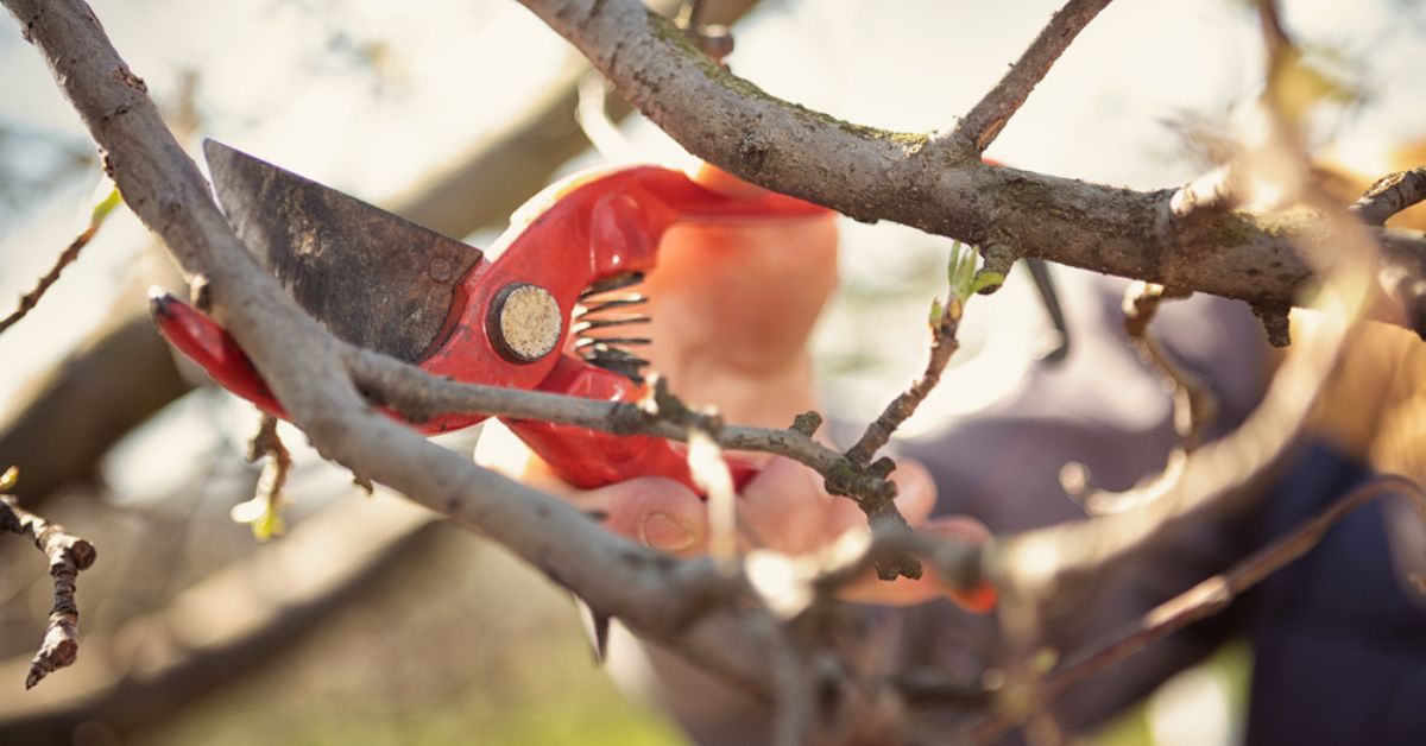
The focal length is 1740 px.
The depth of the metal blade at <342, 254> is 14 inches.
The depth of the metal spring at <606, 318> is 17 inches.
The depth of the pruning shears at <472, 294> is 15 inches.
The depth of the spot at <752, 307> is 19 inches.
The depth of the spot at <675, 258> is 19 inches.
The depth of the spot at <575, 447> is 16 inches.
